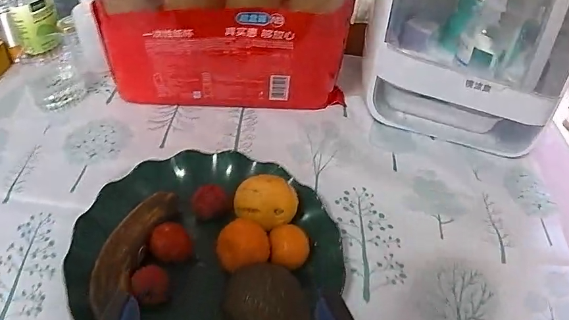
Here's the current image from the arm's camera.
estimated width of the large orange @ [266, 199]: 5.4 cm
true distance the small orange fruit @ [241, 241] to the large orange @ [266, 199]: 4.5 cm
